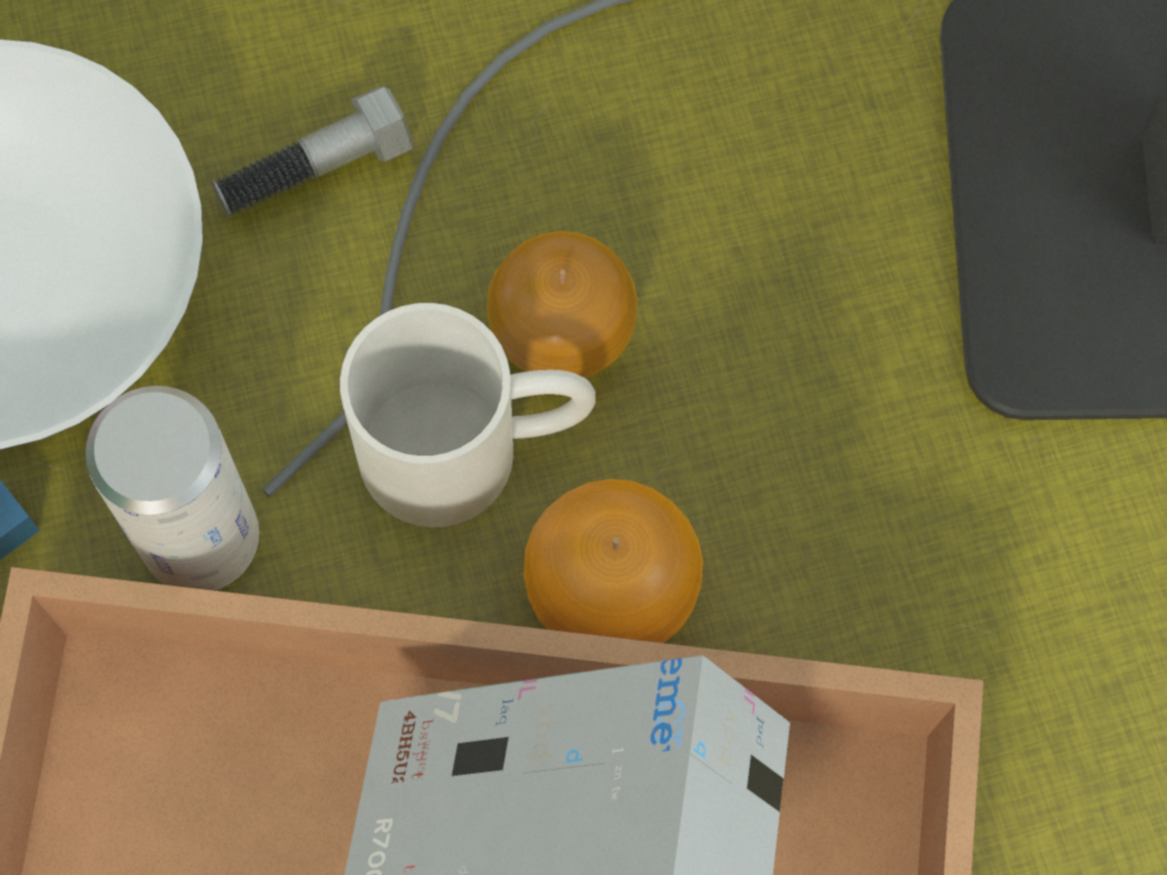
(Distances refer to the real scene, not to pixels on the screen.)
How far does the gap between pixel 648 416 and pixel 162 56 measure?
0.960 ft

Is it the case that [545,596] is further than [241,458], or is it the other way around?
[241,458]

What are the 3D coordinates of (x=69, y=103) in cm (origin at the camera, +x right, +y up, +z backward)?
(-23.7, 15.4, -106.1)

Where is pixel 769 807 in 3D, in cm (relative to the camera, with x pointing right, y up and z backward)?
(7.0, -13.8, -86.1)

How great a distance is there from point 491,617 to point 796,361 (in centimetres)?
18.4

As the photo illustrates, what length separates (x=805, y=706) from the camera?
0.972m

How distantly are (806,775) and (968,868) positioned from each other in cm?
10.3

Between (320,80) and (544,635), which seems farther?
(320,80)

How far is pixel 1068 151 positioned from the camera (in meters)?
1.083

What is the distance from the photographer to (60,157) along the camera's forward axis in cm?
107.2

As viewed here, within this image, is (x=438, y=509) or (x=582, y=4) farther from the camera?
(x=582, y=4)

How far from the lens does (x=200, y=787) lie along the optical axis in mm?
991

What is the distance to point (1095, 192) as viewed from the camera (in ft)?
3.531

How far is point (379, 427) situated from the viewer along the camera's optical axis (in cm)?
104.1

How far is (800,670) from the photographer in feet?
3.075

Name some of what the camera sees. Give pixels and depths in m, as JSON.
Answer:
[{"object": "mug", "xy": [440, 407], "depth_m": 1.045}]

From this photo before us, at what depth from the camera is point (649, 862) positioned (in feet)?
2.655

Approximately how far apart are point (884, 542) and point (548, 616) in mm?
164
